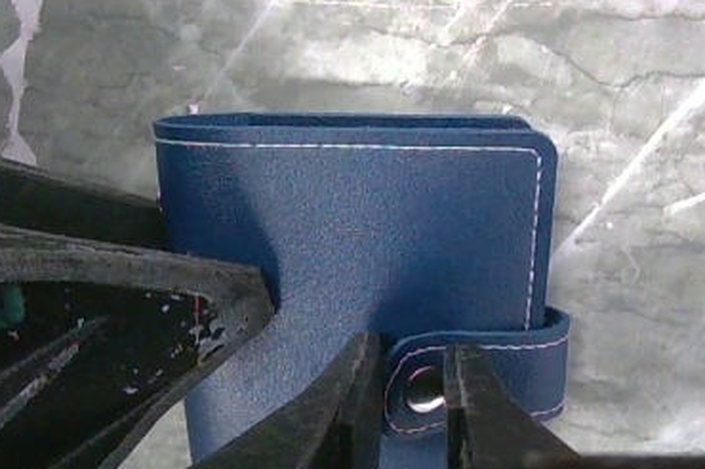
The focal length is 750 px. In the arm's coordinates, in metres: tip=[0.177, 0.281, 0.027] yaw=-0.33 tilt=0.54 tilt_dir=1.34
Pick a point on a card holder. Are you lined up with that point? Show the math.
Card holder: pixel (399, 229)
Going straight down, the gripper lands at: (429, 348)
Offset right in the image ≈ -0.005 m
Offset up in the image ≈ 0.024 m
Image right, in the arm's axes = (cos(yaw), sin(yaw)) = (cos(-0.33), sin(-0.33)) = (0.946, -0.324)
Image up, in the arm's axes = (-sin(yaw), cos(yaw)) = (0.324, 0.946)
Move = offset right * image right + offset up * image up = -0.005 * (0.946, -0.324) + 0.024 * (0.324, 0.946) = (0.003, 0.024) m
Goal = tip + move = (0.177, 0.281) + (0.003, 0.024) = (0.180, 0.305) m
Distance to move = sqrt(0.003^2 + 0.024^2) = 0.024 m
Lined up (within 0.02 m)? 0.024 >= 0.02, so no
